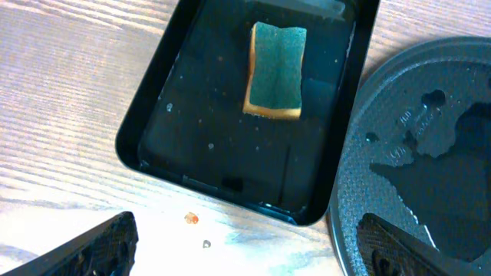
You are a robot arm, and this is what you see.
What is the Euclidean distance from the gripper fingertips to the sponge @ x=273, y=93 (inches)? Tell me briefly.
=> 6.4 inches in a straight line.
